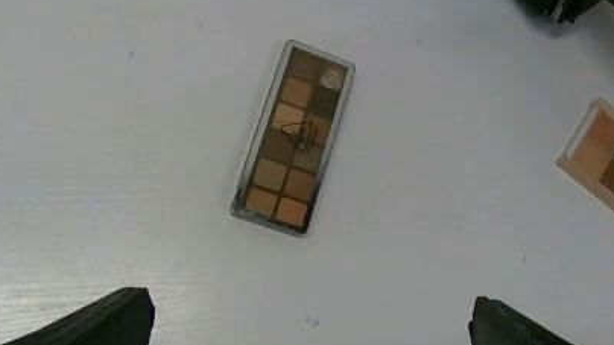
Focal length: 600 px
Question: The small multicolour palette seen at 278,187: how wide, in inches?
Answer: 2.0 in

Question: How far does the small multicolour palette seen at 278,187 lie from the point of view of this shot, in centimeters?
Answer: 39.2 cm

